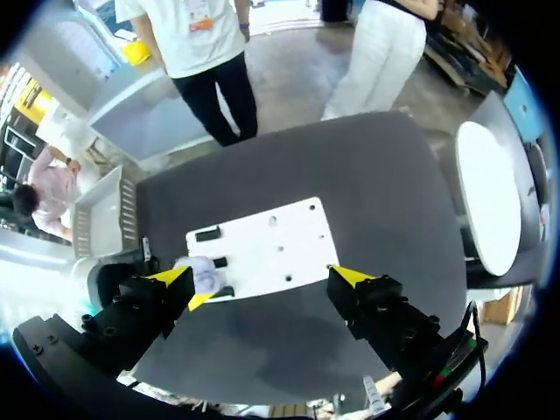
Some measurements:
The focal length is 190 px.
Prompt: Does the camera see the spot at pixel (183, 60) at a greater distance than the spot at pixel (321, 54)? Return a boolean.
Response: False

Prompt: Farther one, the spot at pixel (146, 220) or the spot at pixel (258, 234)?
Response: The spot at pixel (146, 220)

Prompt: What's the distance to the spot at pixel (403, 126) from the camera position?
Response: 37.3 centimetres

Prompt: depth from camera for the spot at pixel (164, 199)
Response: 42.5 centimetres

